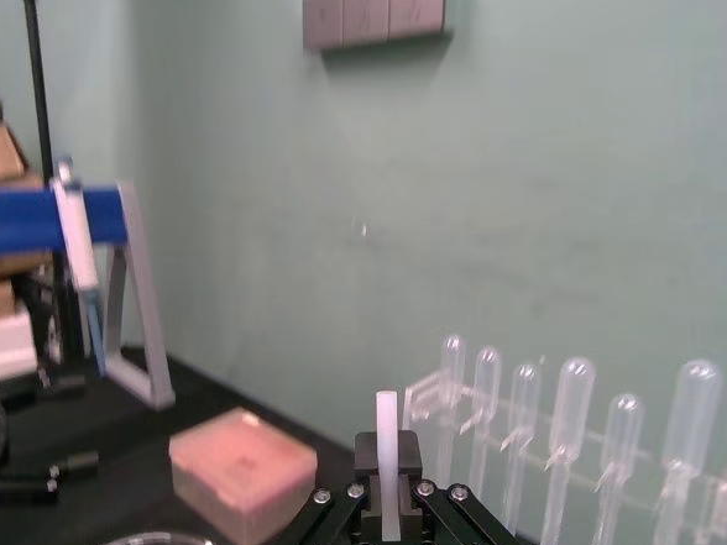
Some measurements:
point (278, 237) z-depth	38 in.
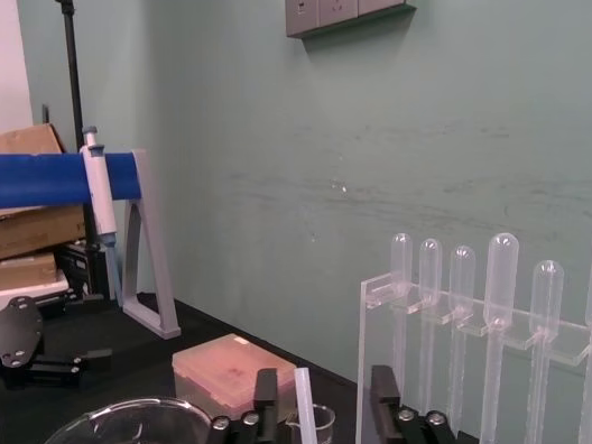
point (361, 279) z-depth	33 in.
